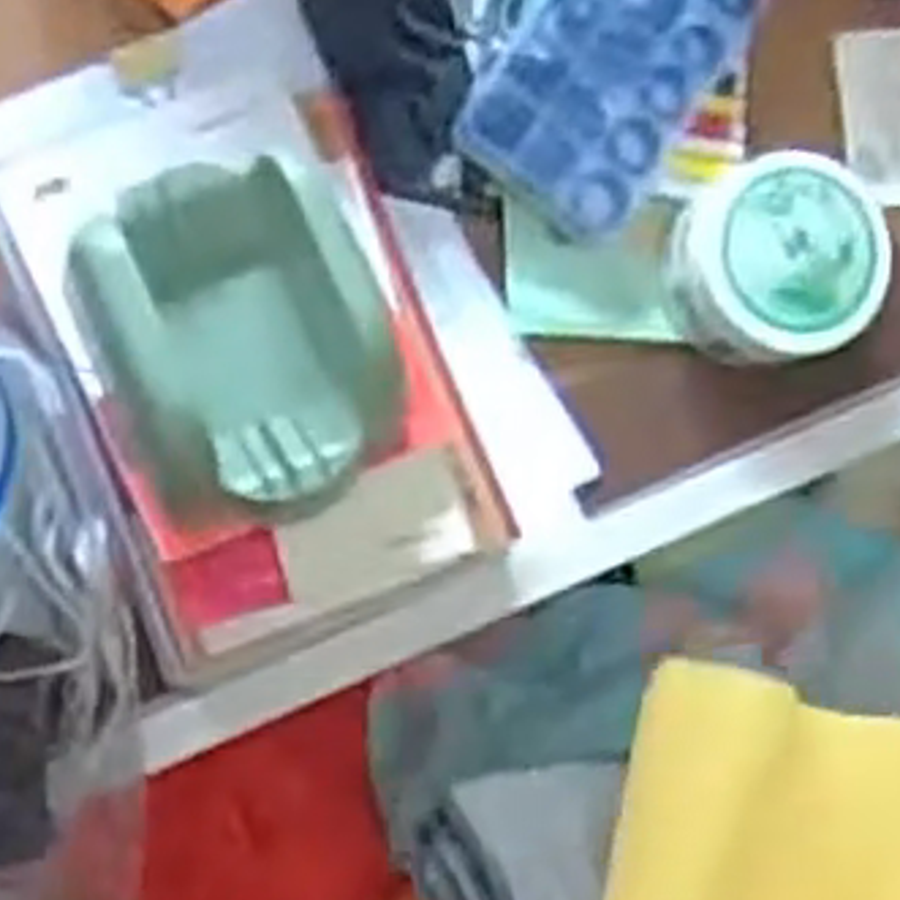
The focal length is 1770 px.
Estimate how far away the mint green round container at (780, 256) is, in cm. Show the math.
Edge pixels: (667, 256), (894, 256)
True size ≈ 11.3 cm
Size in pixels = 894 − 667 = 227 px
Depth = focal length × true size / size in pixels = 1770 × 11.3 / 227 = 88.1 cm
